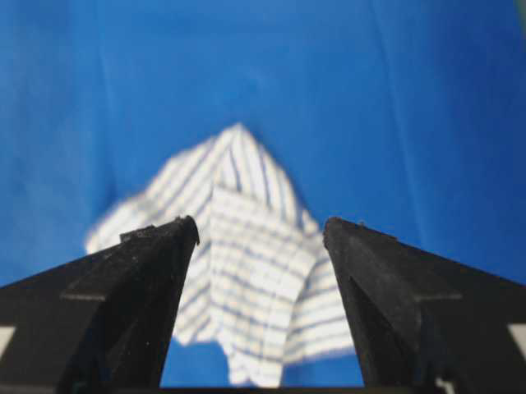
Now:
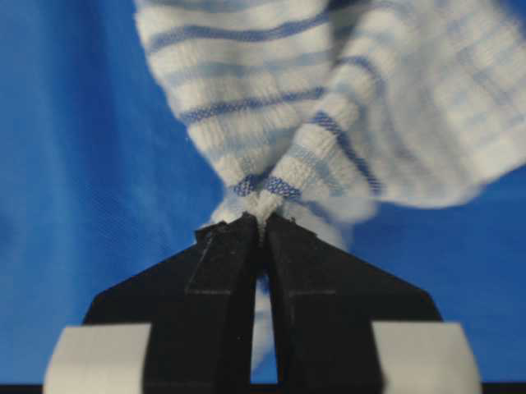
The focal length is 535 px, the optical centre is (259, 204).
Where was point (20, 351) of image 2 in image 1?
out of view
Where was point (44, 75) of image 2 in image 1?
hidden
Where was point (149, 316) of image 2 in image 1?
on the gripper
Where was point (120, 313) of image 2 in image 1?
on the gripper
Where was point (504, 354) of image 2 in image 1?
out of view
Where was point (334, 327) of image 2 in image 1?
on the gripper
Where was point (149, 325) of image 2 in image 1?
on the gripper
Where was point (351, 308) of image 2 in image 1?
on the gripper
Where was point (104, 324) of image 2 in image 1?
on the gripper
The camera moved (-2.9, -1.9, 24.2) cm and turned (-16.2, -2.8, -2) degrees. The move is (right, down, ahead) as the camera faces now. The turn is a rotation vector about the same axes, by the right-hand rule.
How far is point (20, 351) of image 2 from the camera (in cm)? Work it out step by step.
Match in image 1: out of view, so can't triangulate
Depth: about 24.3 cm
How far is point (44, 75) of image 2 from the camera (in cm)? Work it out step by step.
Match in image 1: hidden, so can't triangulate
Depth: about 22.8 cm
